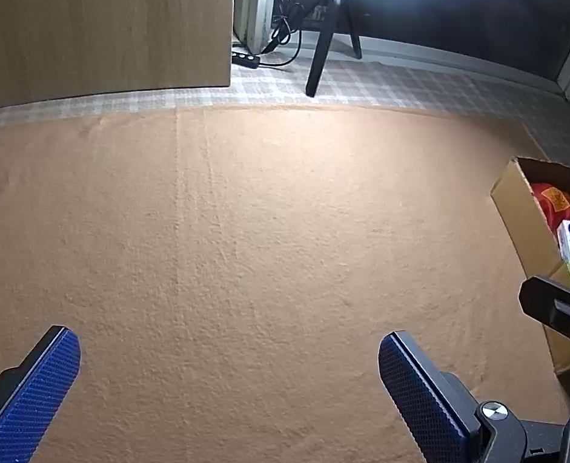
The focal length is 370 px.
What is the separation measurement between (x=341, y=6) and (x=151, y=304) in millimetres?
454

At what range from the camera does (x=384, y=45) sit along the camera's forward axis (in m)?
0.632

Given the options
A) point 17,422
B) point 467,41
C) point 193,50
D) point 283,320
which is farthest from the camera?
point 467,41

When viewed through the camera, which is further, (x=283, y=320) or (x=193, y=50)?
(x=193, y=50)

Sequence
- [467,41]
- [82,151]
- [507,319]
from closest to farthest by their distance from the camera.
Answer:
[507,319] → [82,151] → [467,41]

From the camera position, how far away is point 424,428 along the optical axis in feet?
0.265

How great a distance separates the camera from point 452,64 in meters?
0.681

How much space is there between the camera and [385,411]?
0.262 m

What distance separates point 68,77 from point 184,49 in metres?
0.163

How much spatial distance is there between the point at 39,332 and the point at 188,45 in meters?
0.382

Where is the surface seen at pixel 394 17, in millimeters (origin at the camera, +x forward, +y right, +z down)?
(606, 221, -399)

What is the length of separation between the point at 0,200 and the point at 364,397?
399mm

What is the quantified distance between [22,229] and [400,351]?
0.348 meters

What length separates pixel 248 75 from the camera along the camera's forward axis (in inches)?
20.14

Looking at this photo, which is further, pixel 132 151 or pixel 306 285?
pixel 132 151

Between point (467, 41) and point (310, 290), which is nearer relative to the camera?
point (310, 290)

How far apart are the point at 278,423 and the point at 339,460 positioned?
0.054 metres

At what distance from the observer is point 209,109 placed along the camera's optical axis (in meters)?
0.444

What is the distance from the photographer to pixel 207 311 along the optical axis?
0.945ft

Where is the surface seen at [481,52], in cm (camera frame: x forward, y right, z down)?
(69.7, 46.5, -39.5)

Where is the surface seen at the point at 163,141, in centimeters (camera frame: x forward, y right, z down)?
(39.7, -13.5, -10.2)

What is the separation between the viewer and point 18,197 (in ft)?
1.037

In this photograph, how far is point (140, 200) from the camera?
0.341 metres
